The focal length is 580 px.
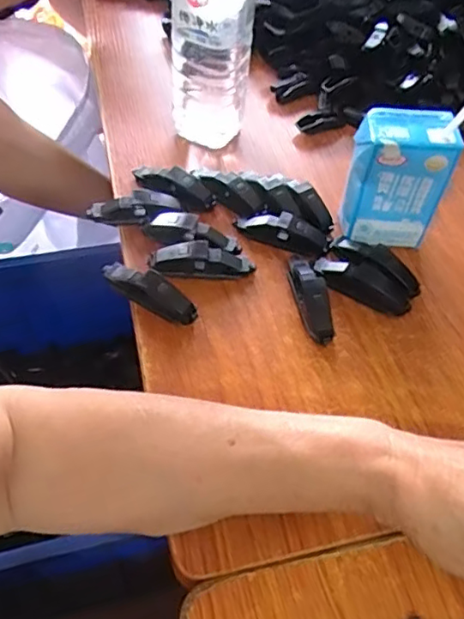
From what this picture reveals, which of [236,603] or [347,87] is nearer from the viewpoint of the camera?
[236,603]

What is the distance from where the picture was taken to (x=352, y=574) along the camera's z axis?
328 millimetres

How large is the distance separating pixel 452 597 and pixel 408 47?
524 millimetres

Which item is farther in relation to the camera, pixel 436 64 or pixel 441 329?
pixel 436 64

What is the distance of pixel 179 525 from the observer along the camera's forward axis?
32.3 centimetres

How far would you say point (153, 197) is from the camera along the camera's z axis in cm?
47.7

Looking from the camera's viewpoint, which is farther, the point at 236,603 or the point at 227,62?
the point at 227,62

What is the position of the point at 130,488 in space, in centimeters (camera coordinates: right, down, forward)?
(-5.2, 9.2, 30.5)

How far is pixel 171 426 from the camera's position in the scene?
1.031ft

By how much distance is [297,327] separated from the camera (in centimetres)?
42.7

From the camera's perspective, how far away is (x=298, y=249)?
471 millimetres

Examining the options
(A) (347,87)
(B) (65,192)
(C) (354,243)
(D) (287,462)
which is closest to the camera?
(D) (287,462)

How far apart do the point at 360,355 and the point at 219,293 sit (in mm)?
115

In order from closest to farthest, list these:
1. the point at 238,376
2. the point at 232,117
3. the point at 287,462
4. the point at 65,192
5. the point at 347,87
1. the point at 287,462
2. the point at 238,376
3. the point at 232,117
4. the point at 347,87
5. the point at 65,192

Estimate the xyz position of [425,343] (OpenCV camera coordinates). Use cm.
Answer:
(14.3, 2.5, 42.7)

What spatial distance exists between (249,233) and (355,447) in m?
0.224

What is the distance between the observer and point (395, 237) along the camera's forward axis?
0.474 m

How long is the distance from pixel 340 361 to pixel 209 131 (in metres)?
0.261

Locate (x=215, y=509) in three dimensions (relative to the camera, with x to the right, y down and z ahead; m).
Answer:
(-0.009, 0.107, 0.317)

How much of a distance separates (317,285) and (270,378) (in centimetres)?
7.8

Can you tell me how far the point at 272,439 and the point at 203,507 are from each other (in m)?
0.052

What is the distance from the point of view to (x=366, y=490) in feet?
0.999

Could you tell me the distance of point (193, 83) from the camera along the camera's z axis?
1.742 feet
